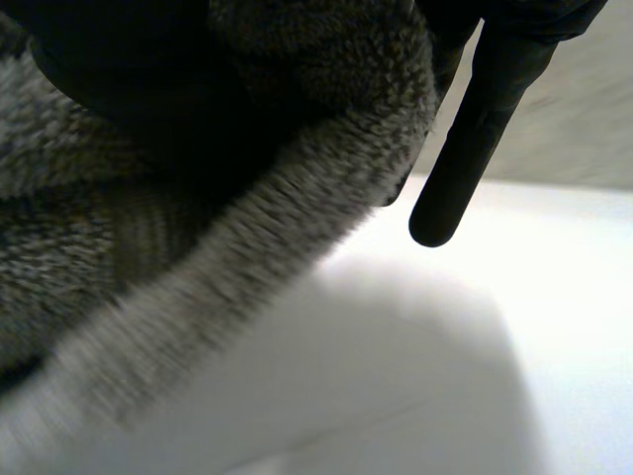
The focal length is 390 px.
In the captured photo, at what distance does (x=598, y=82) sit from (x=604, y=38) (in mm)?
50

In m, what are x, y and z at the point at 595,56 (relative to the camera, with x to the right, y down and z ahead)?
(0.351, -0.220, 0.478)

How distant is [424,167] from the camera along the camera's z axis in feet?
1.891

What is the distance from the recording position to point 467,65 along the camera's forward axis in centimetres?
51.3

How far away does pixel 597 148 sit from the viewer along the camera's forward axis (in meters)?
0.510

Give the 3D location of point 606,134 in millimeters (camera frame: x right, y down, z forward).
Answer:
(382, -130, 502)

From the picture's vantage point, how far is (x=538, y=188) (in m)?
0.488

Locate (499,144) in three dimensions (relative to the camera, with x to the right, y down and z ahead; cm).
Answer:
(26.1, -12.4, 54.0)

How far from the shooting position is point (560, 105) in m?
0.506

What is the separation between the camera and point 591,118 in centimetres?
50.1

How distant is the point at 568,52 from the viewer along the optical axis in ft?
1.588

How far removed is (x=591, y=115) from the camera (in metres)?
0.499

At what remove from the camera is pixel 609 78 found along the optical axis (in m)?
0.482

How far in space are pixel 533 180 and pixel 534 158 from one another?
30 millimetres
